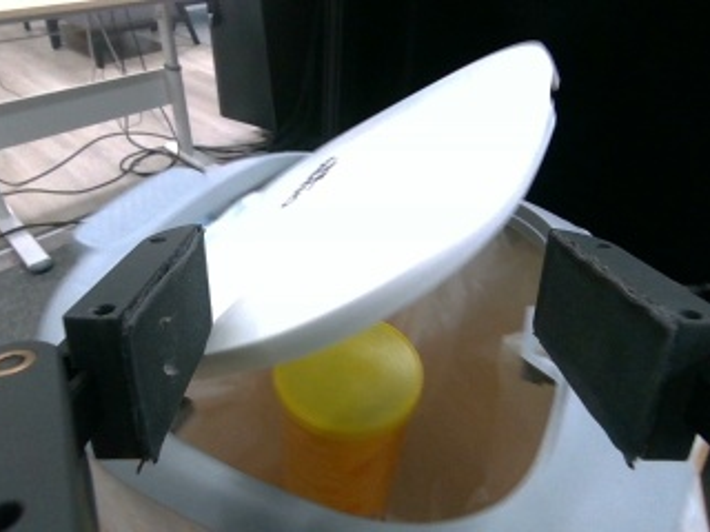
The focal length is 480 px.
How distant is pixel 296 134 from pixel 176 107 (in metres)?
0.475

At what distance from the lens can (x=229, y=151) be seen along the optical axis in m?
2.086

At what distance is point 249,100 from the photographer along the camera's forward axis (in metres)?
2.040

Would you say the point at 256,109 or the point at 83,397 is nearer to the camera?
the point at 83,397

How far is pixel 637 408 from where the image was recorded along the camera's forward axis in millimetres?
78

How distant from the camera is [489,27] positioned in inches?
38.39

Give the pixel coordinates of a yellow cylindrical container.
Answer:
(351, 422)

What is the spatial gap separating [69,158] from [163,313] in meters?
2.282

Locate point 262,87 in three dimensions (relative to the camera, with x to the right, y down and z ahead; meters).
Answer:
(-0.375, -0.727, 1.950)

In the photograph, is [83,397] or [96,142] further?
[96,142]

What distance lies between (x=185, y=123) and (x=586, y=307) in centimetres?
203.5

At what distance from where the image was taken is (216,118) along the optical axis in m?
2.332

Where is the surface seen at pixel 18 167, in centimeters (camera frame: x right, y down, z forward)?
(-136.6, -40.1, 191.1)

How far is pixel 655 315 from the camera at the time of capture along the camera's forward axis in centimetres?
7.4

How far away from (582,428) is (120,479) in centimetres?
12.1

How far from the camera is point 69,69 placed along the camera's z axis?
2.637 m

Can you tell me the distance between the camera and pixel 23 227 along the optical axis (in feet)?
5.110

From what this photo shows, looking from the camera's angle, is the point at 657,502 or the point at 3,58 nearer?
the point at 657,502
